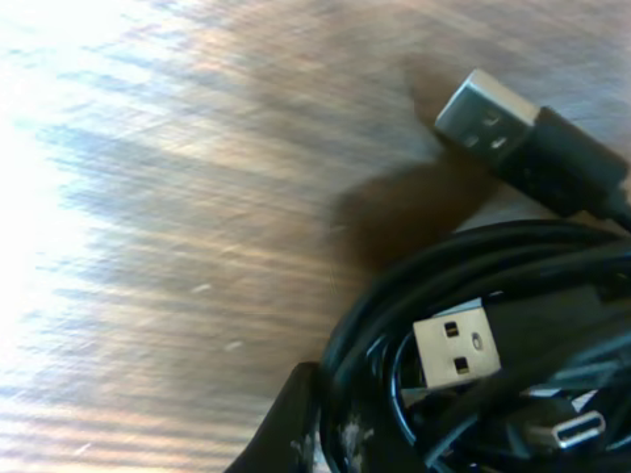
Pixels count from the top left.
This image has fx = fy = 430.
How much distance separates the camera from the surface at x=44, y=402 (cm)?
8.4
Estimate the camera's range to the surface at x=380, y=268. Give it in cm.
8.5
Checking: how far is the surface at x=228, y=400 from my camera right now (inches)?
3.6
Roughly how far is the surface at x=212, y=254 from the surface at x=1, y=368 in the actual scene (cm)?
4.4
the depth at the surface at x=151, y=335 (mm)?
82
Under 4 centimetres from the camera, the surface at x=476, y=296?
No.
